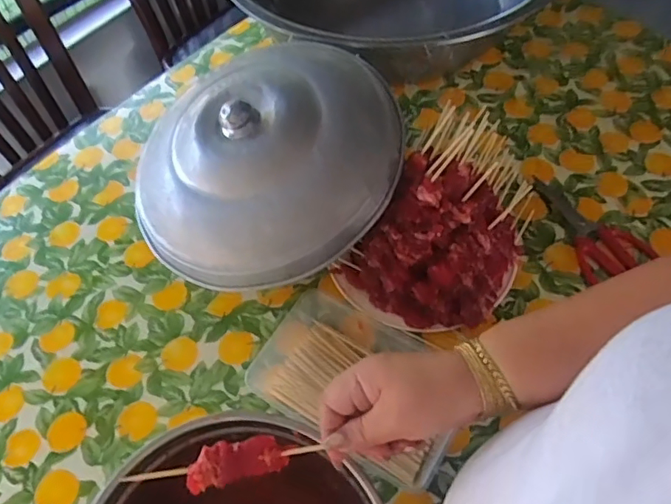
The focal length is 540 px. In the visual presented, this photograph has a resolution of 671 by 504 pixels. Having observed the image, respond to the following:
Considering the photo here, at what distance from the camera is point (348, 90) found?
2.280 ft

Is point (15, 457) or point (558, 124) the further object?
point (558, 124)

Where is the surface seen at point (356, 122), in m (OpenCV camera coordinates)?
(0.025, -0.161, 0.681)

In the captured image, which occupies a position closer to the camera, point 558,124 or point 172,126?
point 172,126

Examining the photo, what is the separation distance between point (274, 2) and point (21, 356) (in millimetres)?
800

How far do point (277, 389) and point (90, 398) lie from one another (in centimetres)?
24.0

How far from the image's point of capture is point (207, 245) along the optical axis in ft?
2.109

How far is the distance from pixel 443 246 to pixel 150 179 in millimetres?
380

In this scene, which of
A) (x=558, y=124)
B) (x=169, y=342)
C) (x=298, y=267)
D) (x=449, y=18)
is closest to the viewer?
(x=298, y=267)

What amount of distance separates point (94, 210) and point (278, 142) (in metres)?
0.375

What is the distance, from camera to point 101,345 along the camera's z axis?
71.2cm

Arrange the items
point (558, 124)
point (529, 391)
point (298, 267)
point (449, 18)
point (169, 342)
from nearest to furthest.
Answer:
point (529, 391) < point (298, 267) < point (169, 342) < point (558, 124) < point (449, 18)

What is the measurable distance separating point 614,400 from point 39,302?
2.431ft

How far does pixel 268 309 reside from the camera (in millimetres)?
740

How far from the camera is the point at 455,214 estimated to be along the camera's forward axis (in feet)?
2.162

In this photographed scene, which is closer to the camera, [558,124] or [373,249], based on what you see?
[373,249]

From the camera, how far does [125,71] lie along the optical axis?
159.4 centimetres

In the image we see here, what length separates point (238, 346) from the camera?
2.312ft

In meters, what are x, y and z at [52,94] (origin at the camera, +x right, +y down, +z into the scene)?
(-0.708, -0.395, 1.328)

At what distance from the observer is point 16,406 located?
2.200ft

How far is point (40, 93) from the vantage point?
131.0 centimetres

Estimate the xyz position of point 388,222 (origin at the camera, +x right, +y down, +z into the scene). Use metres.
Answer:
(0.064, -0.036, 0.668)

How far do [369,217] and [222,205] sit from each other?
6.83 inches
